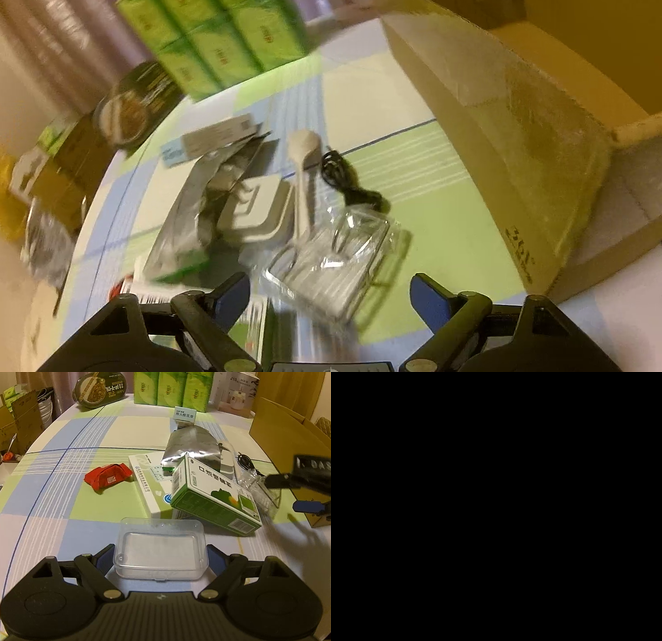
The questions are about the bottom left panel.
### Please tell me the depth of the flat white box at pixel (151, 481) as seen from the camera. (in mm) Reply in plain English.
Roughly 210 mm from the viewpoint.

### what is distance of the green medicine box at pixel (215, 496) to the camera
(in mm) Reply in plain English.
155 mm.

### How distant is the silver pouch at pixel (191, 447) from the flat white box at pixel (151, 481) in mm? Reply in plain English.
That's roughly 75 mm.

### Please report the distance between the lens and the red packet at pixel (108, 475). (in mm) Reply in plain English.
Roughly 222 mm from the viewpoint.

### Seen from the camera, which is farther off, the silver pouch at pixel (191, 447) or the dark food tub at pixel (101, 387)? Reply in plain English.
The dark food tub sits farther back.

